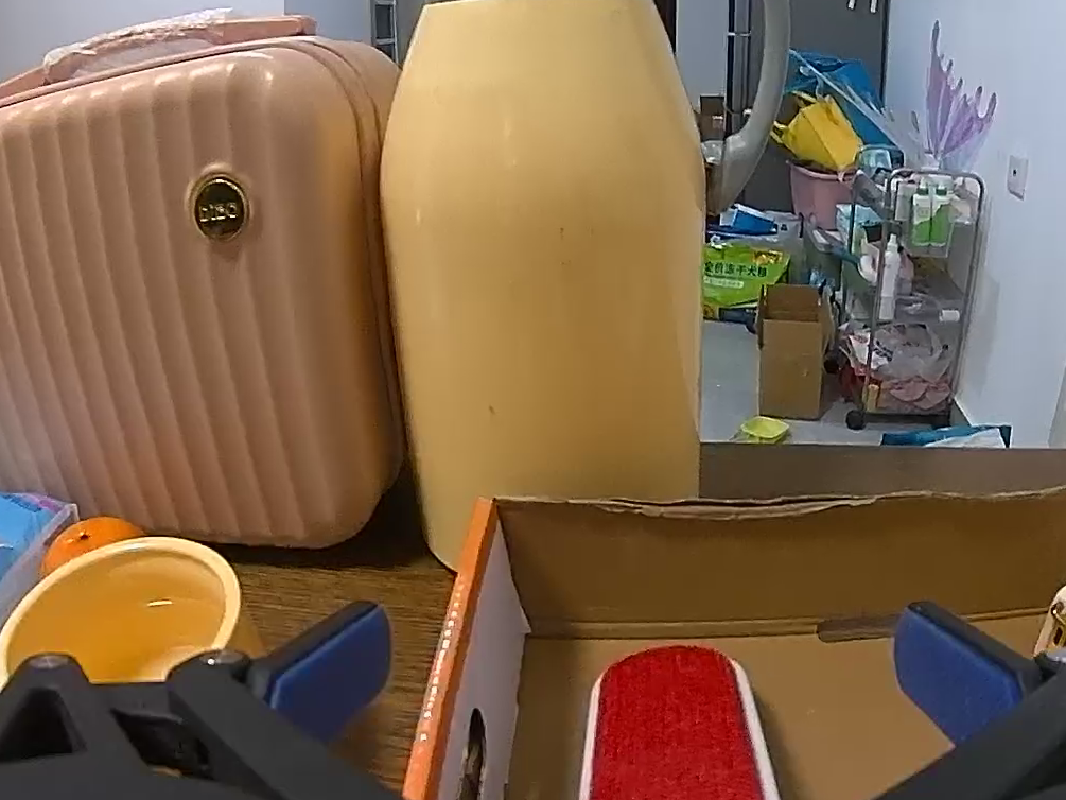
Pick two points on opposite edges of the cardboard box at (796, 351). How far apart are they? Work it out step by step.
Actual span ~ 17.4 cm
Edges: (759, 351), (825, 351)
Span in pixels = 825 - 759 = 66 px
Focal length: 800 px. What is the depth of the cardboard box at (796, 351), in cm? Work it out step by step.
Distance = focal length * actual span / span in pixels = 800 * 17.4 / 66 = 210.9 cm
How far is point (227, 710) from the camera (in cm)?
7.8
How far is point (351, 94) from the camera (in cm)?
29.9
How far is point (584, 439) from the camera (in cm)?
32.9
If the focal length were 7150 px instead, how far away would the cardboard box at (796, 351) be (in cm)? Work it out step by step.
Distance = focal length * actual span / span in pixels = 7150 * 17.4 / 66 = 1885.0 cm
